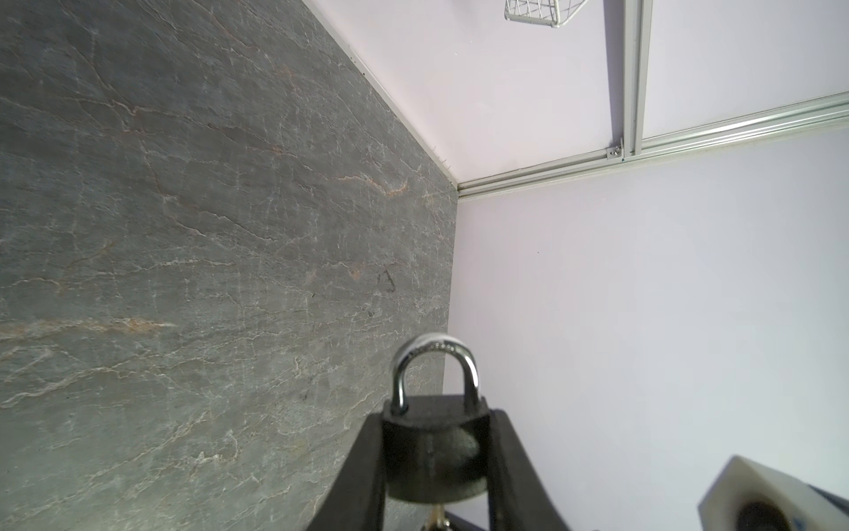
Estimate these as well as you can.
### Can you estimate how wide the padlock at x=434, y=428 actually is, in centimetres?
approx. 3.0 centimetres

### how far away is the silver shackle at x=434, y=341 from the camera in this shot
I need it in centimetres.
approx. 8.3 centimetres

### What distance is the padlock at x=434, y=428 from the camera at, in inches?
approx. 3.1 inches

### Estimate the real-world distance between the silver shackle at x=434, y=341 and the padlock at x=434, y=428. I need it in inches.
approx. 0.8 inches

